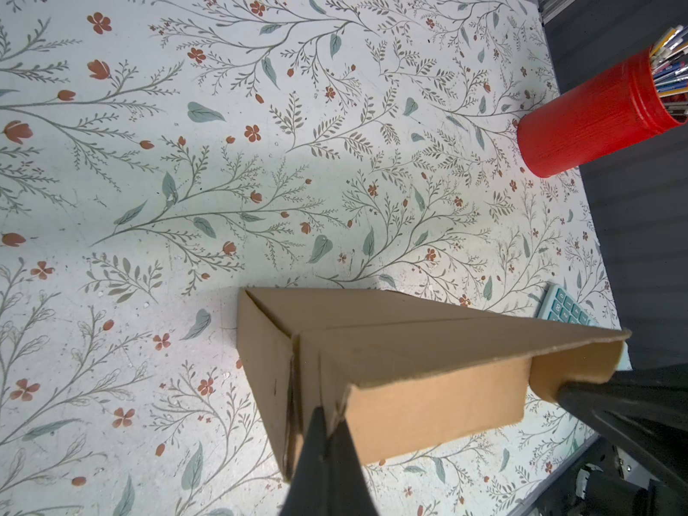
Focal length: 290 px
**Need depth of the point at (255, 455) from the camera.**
9.6 inches

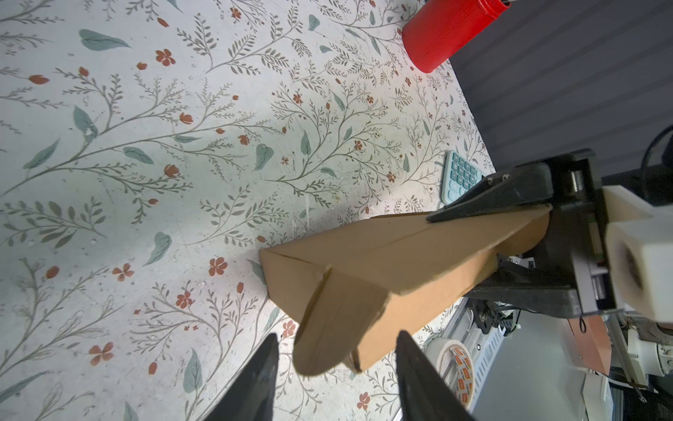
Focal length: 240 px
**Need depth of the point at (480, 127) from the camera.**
26.2 inches

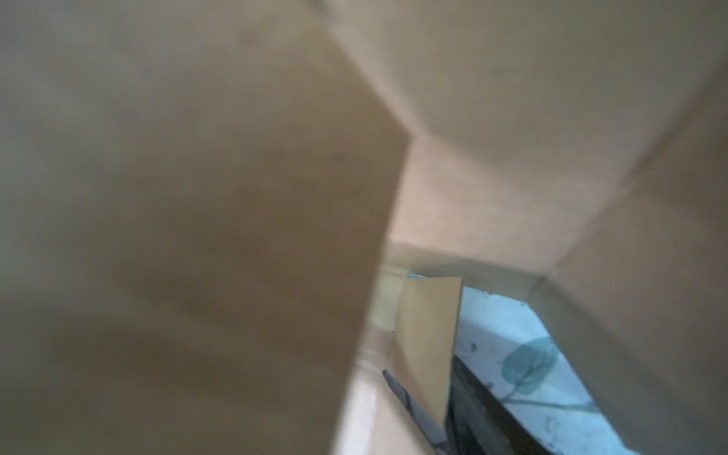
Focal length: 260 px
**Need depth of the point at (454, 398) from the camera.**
3.2 inches

